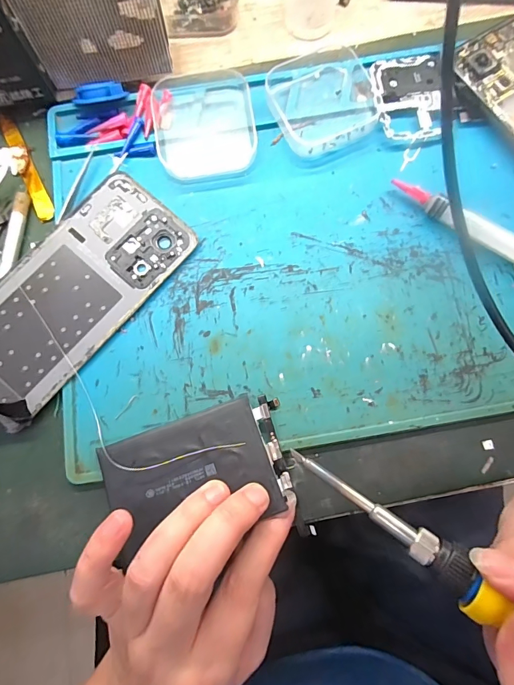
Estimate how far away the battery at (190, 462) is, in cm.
20.6
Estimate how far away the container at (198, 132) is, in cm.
24.9
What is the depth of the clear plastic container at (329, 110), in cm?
25.0
